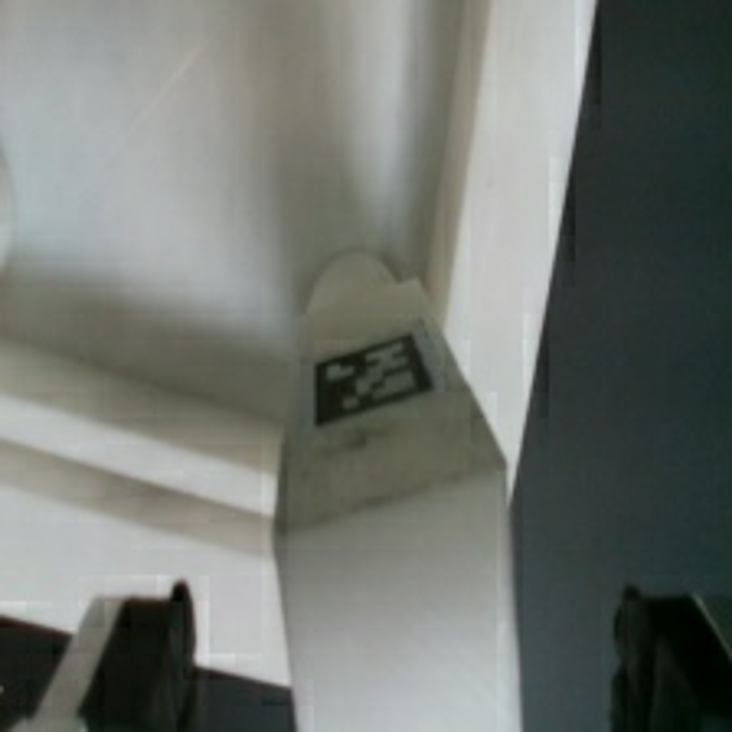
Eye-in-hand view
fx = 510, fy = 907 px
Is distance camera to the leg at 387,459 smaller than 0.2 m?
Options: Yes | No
Yes
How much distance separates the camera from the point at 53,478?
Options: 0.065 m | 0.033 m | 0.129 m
0.129 m
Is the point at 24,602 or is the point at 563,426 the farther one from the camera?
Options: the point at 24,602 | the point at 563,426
the point at 563,426
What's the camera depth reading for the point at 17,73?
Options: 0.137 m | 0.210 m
0.137 m
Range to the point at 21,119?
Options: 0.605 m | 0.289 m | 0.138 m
0.138 m
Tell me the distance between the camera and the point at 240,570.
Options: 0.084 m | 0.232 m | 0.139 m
0.139 m
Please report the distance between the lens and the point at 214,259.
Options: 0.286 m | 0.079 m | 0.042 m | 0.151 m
0.151 m
